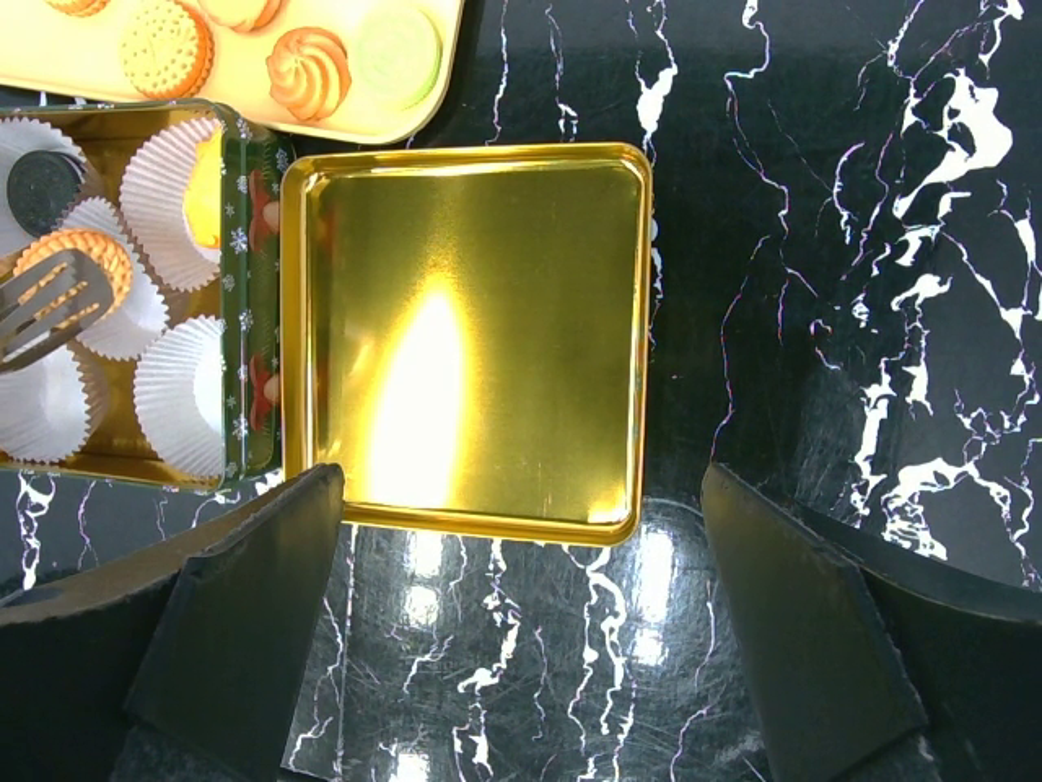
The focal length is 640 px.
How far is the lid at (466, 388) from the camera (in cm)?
29.6
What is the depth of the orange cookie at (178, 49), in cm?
33.0
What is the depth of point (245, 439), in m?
0.284
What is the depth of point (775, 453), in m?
0.277
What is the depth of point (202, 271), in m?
0.301
